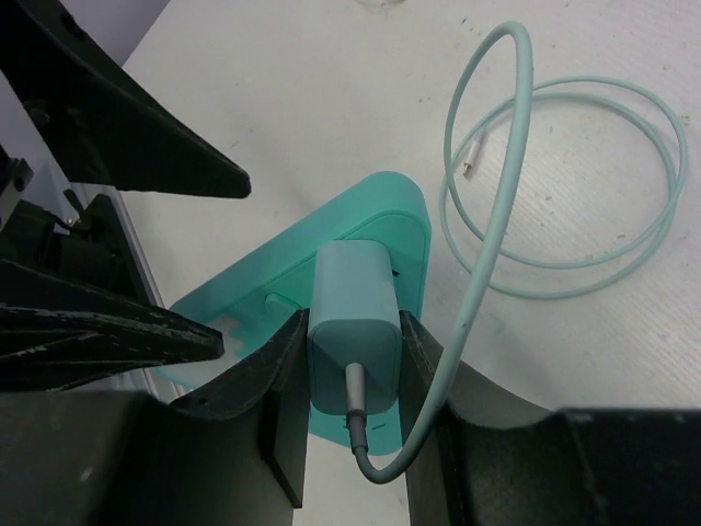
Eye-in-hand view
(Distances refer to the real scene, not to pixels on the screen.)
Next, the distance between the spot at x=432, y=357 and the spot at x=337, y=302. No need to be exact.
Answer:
34 millimetres.
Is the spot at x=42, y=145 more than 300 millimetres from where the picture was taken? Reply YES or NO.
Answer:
YES.
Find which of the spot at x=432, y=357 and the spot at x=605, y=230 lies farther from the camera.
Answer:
The spot at x=605, y=230.
